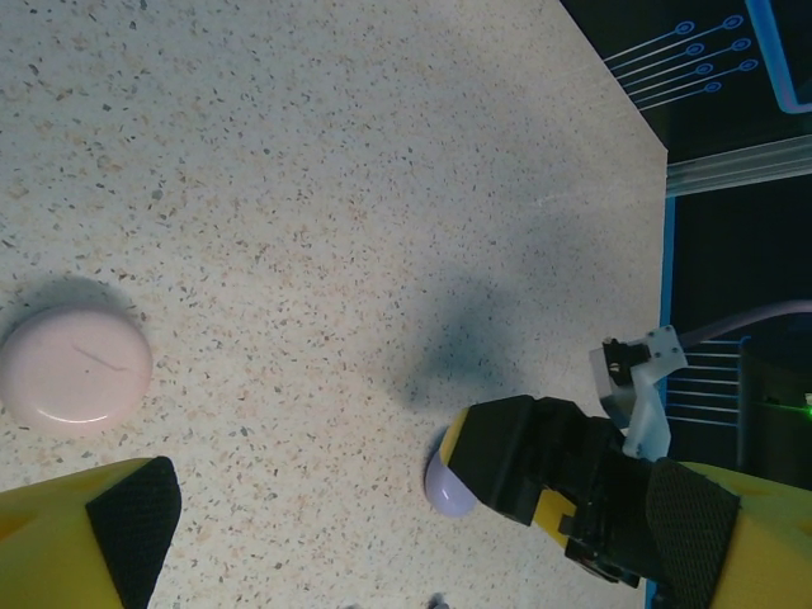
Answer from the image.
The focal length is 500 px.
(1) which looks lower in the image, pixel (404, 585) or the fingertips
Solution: Pixel (404, 585).
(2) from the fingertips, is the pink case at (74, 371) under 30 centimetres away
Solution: Yes.
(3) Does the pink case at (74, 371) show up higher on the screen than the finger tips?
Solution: Yes.
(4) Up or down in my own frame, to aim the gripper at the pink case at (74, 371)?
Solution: Down.
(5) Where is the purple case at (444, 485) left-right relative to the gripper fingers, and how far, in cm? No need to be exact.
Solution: Right by 2 centimetres.
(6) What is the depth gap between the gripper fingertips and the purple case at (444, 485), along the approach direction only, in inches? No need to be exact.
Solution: About 7 inches.
